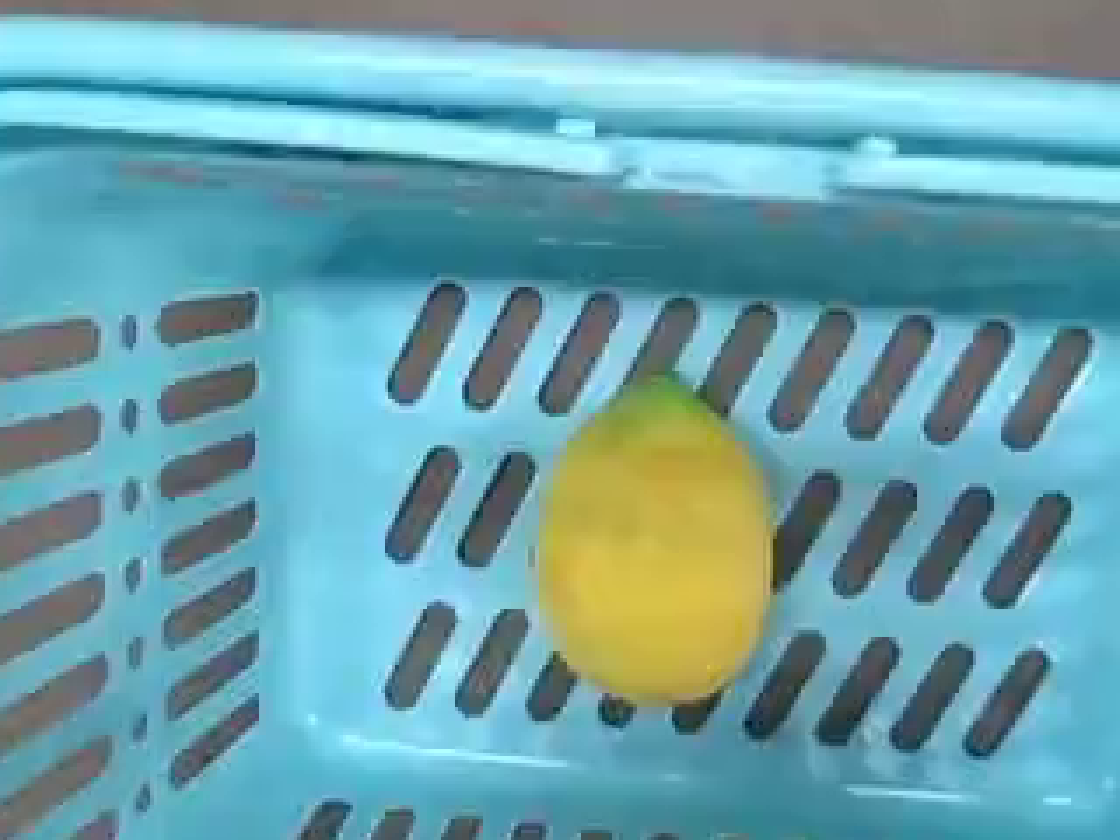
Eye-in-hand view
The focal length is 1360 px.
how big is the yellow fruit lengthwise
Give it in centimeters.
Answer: Around 8.6 centimetres
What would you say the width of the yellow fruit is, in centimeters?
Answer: Around 6.1 centimetres
